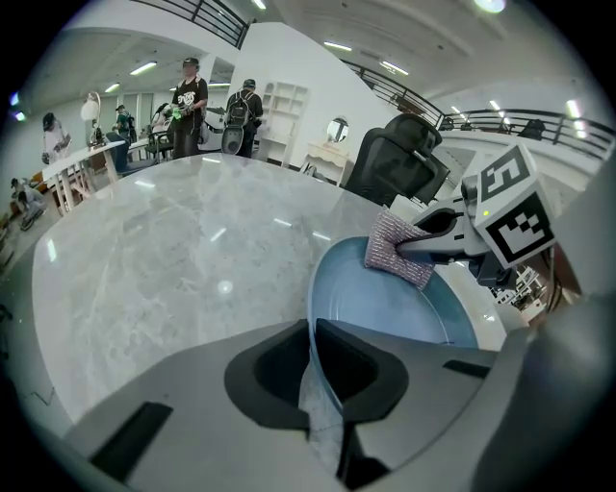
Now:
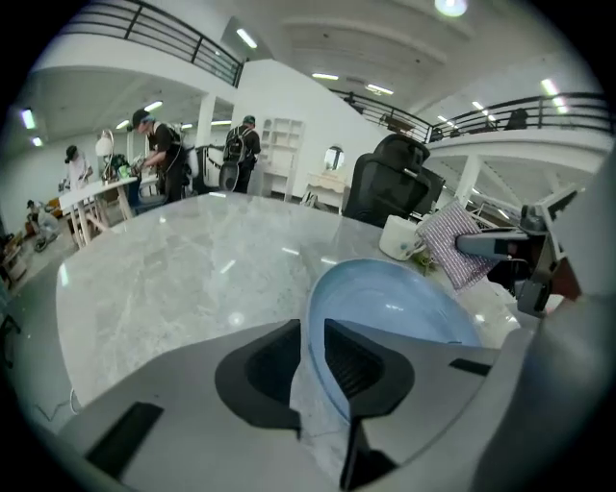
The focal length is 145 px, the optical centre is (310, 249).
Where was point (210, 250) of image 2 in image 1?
[199, 213]
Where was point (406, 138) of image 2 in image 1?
[421, 120]
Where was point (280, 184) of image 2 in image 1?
[278, 152]
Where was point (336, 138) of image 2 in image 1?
[342, 111]
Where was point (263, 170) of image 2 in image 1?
[261, 136]
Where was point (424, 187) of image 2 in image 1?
[431, 174]
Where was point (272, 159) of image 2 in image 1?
[271, 125]
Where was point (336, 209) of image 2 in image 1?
[334, 183]
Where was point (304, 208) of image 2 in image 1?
[305, 176]
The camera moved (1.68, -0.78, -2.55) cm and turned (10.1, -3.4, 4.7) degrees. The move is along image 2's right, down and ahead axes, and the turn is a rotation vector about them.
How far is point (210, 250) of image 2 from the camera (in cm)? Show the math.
Same point in image 1: (199, 213)
Lens distortion: too large to triangulate
Estimated depth ≈ 22.5 cm
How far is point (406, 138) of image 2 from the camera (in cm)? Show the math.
Same point in image 1: (421, 120)
Lens distortion: too large to triangulate
Estimated depth ≈ 52.9 cm
